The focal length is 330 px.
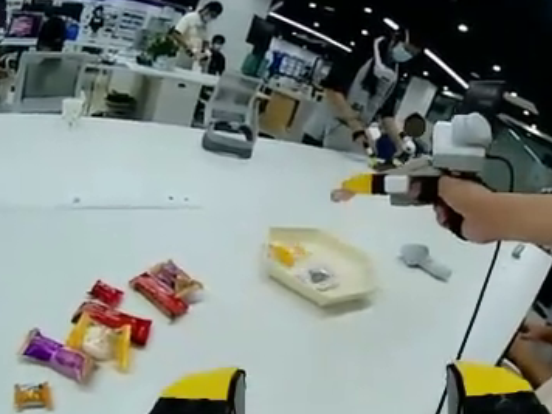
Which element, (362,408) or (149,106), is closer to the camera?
(362,408)

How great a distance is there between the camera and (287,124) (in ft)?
15.908

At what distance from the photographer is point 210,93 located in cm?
296.2

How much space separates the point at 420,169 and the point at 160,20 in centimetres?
630.5

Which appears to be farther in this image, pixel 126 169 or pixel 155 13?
pixel 155 13

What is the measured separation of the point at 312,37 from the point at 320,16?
1.475 ft

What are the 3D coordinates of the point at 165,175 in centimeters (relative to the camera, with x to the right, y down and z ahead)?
(-26.0, -7.1, 73.4)

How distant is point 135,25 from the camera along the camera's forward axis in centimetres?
501.6

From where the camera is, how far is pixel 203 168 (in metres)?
0.855

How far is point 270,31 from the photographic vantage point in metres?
3.722

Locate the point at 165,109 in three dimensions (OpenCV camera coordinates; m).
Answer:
(-1.025, -0.864, 2.760)

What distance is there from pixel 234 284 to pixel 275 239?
0.502 feet

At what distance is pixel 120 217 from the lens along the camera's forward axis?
526 mm

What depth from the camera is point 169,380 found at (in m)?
0.289

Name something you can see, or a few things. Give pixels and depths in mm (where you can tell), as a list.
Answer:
- smooth white table (20, 191)
- shallow pale-yellow rectangular tray (320, 267): 568 mm

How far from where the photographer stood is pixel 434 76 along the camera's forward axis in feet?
16.370

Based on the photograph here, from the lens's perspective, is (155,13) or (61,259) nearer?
(61,259)

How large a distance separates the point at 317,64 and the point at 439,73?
2.205 metres
